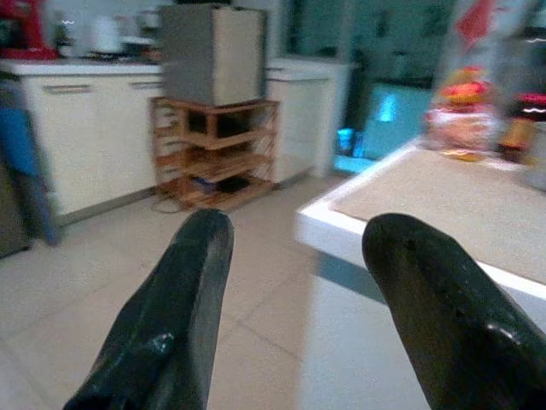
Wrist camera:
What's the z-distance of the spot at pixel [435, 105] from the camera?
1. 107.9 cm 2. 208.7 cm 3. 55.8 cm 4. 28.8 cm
3
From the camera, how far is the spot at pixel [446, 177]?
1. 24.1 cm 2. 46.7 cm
2
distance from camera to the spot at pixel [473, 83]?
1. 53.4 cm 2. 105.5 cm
1
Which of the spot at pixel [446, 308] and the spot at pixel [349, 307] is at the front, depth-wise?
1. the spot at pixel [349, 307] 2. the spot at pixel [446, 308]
2
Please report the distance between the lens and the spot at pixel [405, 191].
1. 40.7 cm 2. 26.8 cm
1
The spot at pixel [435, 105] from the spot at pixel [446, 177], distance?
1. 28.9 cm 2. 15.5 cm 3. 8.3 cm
2
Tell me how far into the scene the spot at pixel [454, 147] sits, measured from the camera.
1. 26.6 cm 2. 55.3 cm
2
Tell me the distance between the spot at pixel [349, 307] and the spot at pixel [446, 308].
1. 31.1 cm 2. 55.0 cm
1
